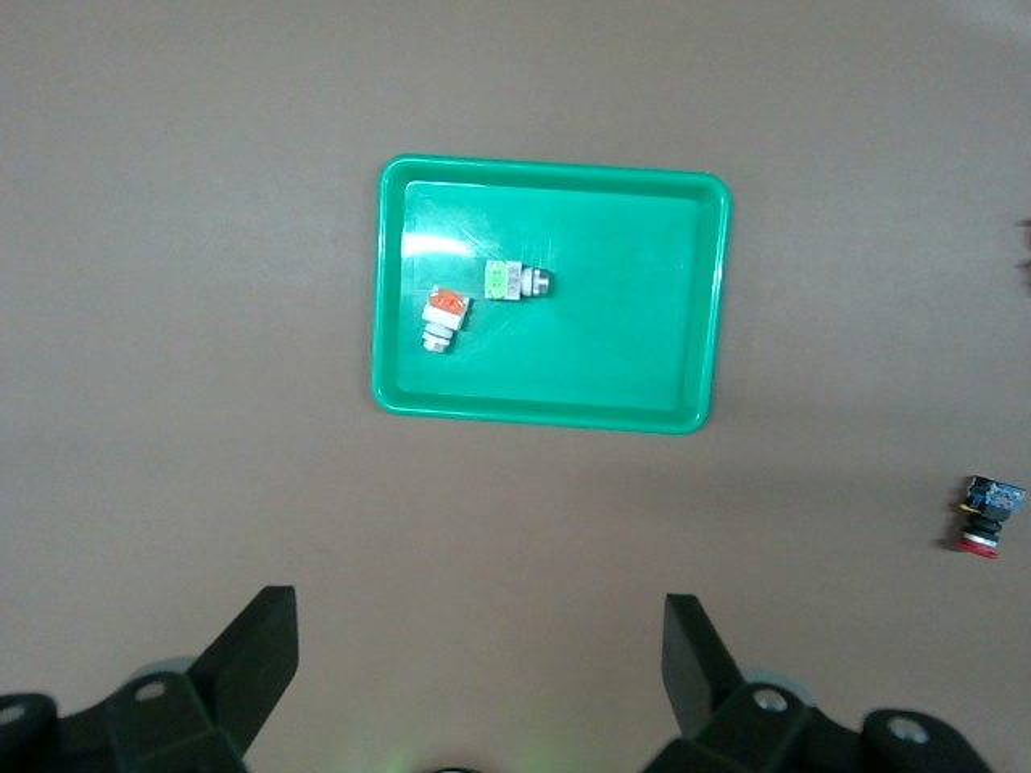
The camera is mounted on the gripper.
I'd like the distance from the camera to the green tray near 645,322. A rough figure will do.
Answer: Its depth is about 0.63 metres.
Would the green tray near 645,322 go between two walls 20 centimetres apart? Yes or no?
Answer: no
